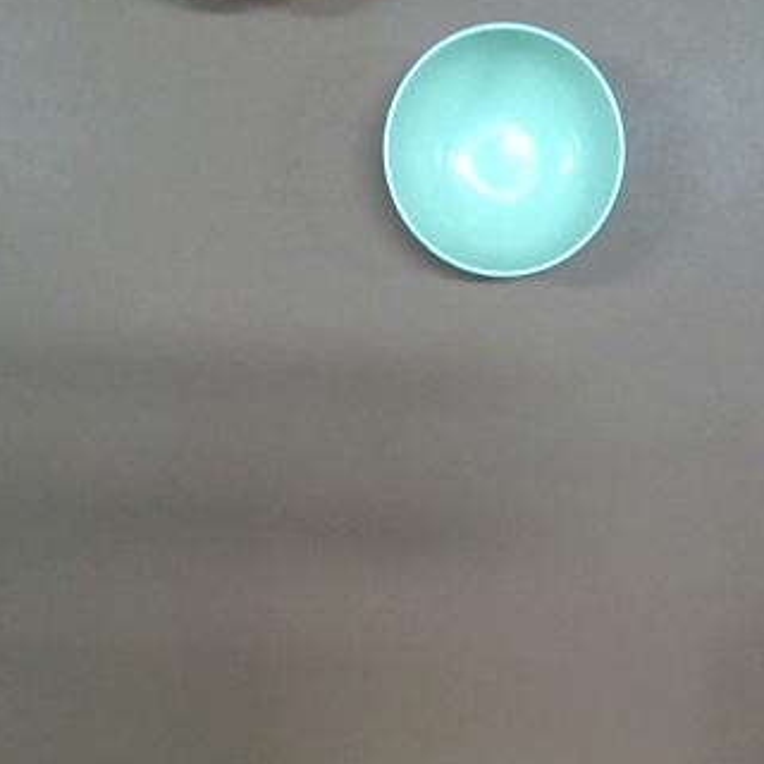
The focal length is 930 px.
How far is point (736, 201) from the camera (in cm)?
56.6
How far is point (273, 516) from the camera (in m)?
0.625
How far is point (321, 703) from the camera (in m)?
0.658
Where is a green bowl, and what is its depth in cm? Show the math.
Pixel: (502, 134)
Endpoints: (504, 25), (504, 275)
Apparent size = 275 - 25 = 250 px
Physical size ≈ 13.8 cm
Distance = focal length · physical size / apparent size = 930 · 13.8 / 250 = 51.3 cm
